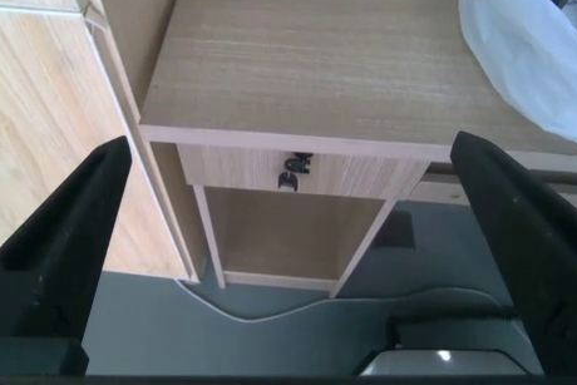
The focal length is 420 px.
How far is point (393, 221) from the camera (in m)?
1.14
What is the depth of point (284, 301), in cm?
102.1
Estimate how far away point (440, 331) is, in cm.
98.3
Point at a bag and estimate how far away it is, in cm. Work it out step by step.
Position in the image: (572, 90)
Opposite edges: (497, 88), (566, 19)
Span in pixels = sqrt((566 - 497)^2 + (88 - 19)^2) = 98 px
Real span ≈ 8.5 cm
Distance from the camera = focal length * real span / span in pixels = 420 * 8.5 / 98 = 36.4 cm
